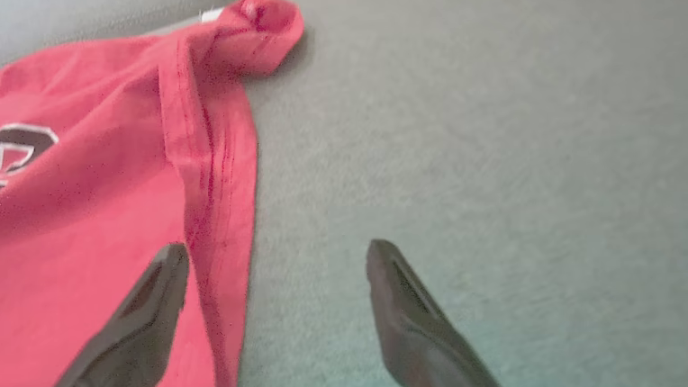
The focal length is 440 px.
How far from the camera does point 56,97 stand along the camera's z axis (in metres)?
0.27

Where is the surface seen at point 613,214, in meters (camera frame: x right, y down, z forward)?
(0.102, 0.009, 0.187)

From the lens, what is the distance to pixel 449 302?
166 millimetres

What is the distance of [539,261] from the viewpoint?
6.89 inches

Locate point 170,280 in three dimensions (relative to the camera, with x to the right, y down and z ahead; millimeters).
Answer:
(-36, 18, 89)

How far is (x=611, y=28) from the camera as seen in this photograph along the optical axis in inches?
11.00

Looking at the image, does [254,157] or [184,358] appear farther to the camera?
[254,157]

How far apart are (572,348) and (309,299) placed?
8.9 centimetres

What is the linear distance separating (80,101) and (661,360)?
303mm

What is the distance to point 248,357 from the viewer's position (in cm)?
15.4

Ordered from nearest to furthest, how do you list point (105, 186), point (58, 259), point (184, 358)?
point (184, 358), point (58, 259), point (105, 186)

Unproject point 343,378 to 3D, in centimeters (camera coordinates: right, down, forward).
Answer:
(0.0, 6.3, 15.0)

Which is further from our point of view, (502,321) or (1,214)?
(1,214)

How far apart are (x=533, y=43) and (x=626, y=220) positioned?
128mm

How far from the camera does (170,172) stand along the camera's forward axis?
21.3 cm

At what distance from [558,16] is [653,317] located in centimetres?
20.0

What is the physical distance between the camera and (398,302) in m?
0.09

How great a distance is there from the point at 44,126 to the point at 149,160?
3.62 inches

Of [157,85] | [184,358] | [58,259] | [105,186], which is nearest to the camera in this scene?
[184,358]

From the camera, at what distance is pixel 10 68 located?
0.965 ft

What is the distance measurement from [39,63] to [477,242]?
31.3cm

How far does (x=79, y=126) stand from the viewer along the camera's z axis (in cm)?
20.2
